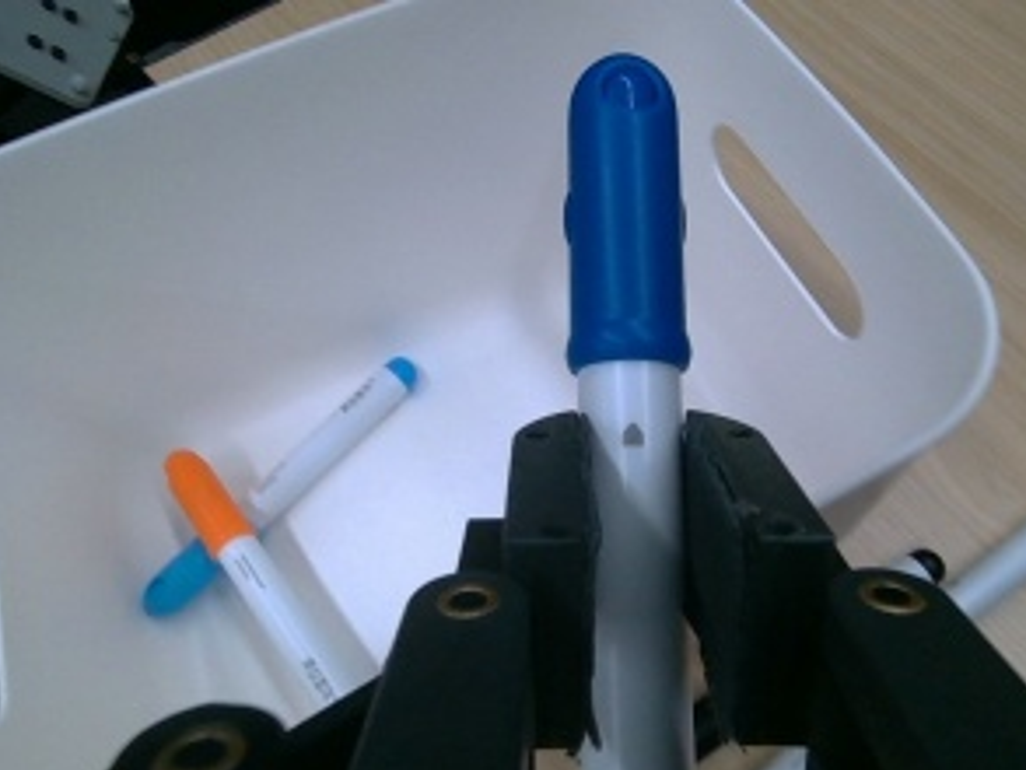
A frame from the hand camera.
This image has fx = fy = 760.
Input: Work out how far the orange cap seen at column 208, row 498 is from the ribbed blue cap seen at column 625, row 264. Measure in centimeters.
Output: 22.4 centimeters
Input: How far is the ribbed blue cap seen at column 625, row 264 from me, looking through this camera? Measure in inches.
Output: 4.3 inches
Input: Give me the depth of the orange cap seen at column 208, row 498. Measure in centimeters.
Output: 27.7 centimeters
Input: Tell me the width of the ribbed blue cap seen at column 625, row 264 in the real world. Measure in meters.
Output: 0.018 meters
